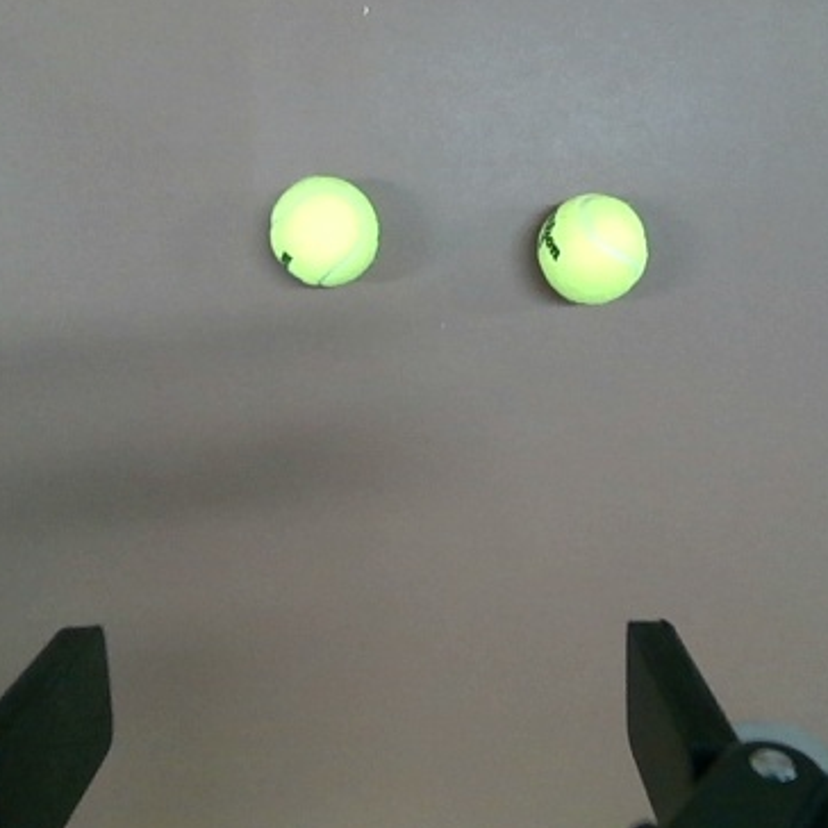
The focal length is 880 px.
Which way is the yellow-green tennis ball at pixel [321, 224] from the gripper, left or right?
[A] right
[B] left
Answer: B
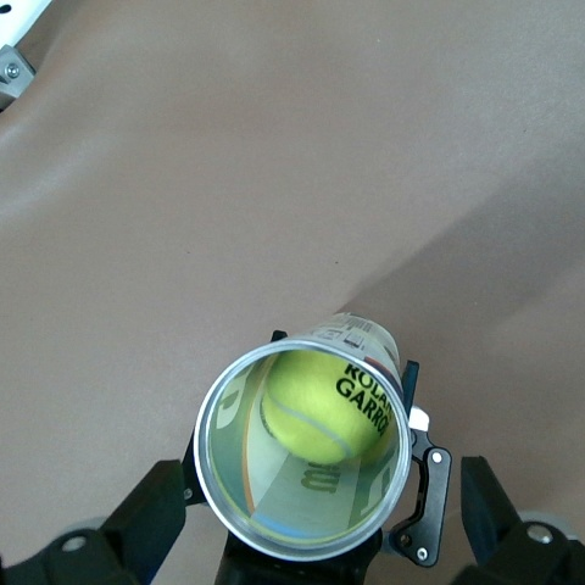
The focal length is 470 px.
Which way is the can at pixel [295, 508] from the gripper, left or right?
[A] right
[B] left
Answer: B
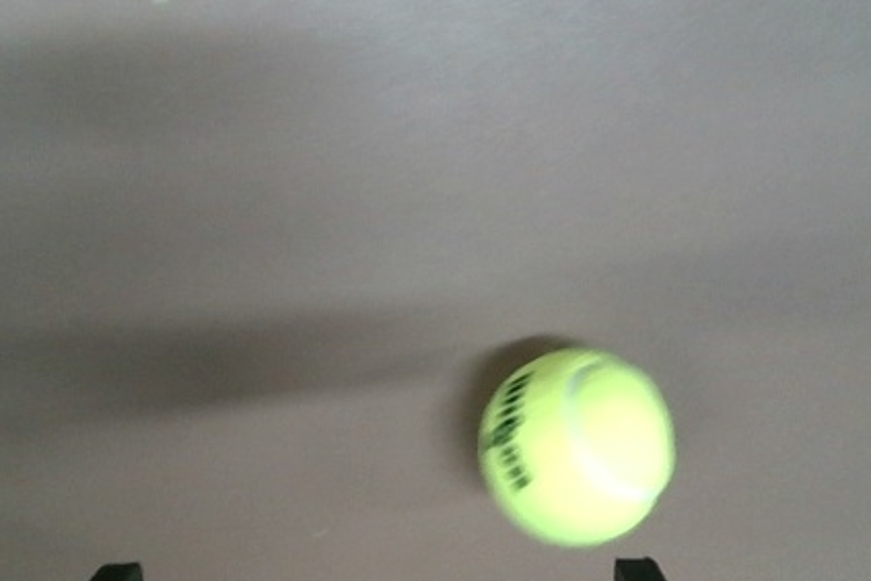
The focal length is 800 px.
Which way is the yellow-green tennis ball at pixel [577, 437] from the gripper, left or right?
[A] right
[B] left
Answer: A
